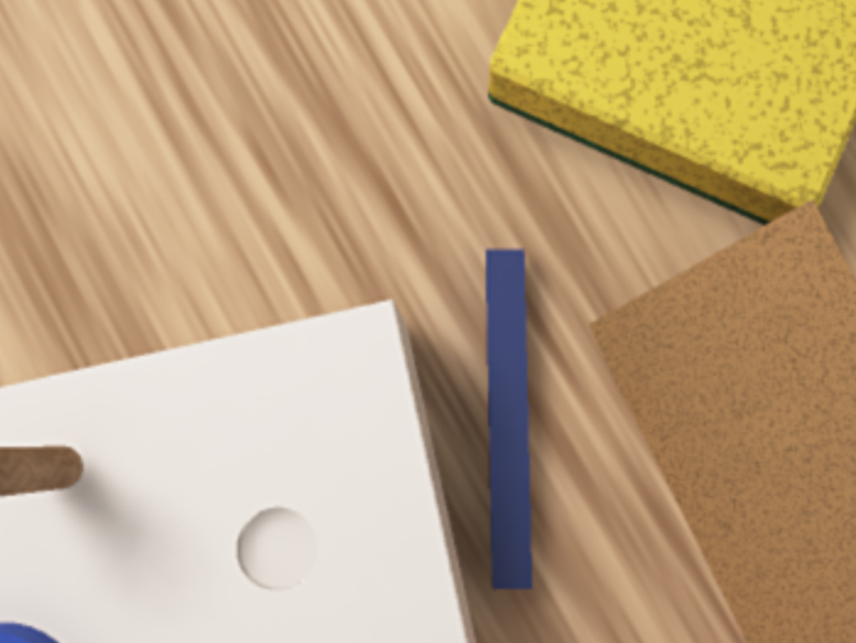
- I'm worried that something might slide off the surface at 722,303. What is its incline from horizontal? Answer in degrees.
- 59°
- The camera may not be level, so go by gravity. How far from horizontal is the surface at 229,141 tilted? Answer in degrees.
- 0°
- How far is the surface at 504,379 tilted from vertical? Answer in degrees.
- 90°
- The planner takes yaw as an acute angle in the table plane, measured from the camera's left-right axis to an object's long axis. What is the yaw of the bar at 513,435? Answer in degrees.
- 89°
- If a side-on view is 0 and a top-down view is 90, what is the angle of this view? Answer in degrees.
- 84°
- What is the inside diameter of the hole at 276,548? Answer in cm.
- 2 cm
